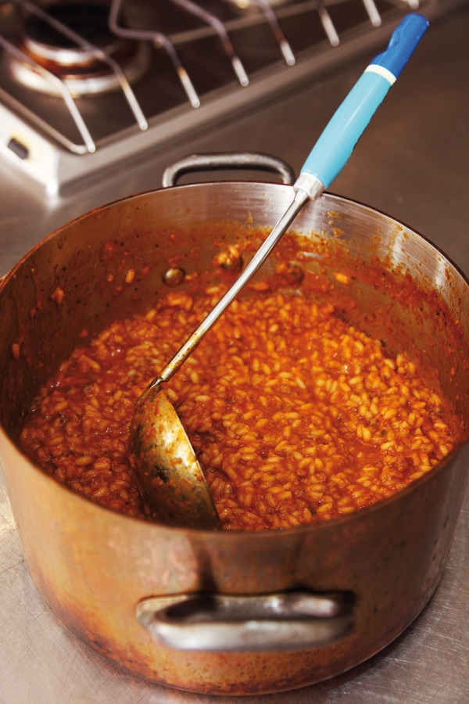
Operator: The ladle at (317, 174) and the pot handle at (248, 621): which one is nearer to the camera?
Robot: Going with the pot handle.
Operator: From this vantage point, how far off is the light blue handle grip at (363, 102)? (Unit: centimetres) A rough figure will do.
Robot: About 66 cm.
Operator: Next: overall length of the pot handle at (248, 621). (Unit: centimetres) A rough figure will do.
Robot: Looks like 9 cm.
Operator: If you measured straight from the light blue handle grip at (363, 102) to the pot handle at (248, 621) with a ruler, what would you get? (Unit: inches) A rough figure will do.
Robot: They're about 12 in apart.
